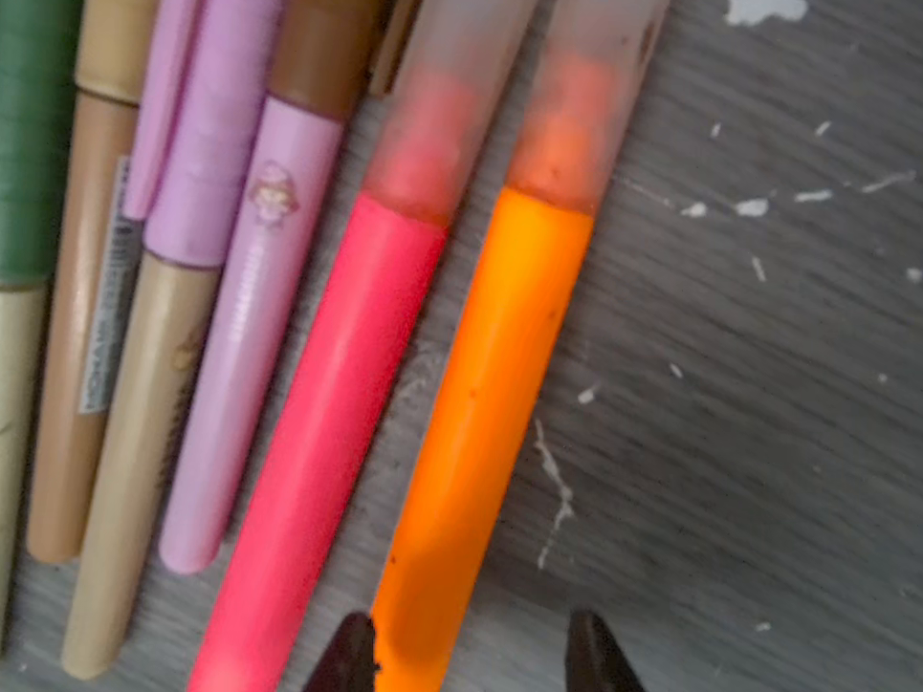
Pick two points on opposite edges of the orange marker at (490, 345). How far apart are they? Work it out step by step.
Actual span: about 1.4 cm
Edges: (457, 334), (547, 364)
Span in the image = sqrt((547 - 457)^2 + (364 - 334)^2) = 95 px
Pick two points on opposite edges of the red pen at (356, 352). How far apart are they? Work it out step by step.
Actual span: about 1.4 cm
Edges: (309, 335), (397, 367)
Span in the image = sqrt((397 - 309)^2 + (367 - 335)^2) = 94 px
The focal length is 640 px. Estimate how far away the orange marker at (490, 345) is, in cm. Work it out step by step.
Depth = focal length * actual span / span in the image = 640 * 1.4 / 95 = 9.4 cm
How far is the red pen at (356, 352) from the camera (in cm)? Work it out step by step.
Depth = focal length * actual span / span in the image = 640 * 1.4 / 94 = 9.5 cm
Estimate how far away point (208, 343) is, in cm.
10.8
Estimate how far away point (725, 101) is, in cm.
9.8
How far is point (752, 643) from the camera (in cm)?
11.2
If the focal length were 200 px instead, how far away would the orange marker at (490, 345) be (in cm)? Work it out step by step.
Depth = focal length * actual span / span in the image = 200 * 1.4 / 95 = 2.9 cm
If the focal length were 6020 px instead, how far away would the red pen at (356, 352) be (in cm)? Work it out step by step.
Depth = focal length * actual span / span in the image = 6020 * 1.4 / 94 = 89.7 cm
